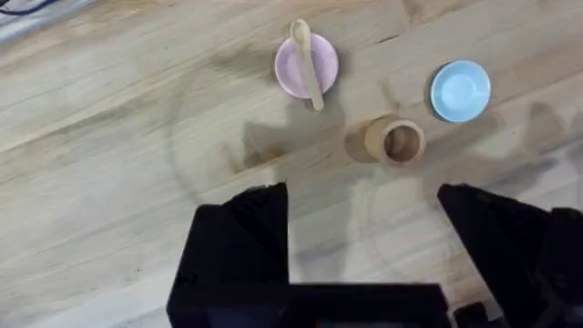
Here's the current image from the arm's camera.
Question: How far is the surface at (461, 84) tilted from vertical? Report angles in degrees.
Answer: 88°.

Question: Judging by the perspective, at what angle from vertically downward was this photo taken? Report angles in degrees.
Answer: 11°.

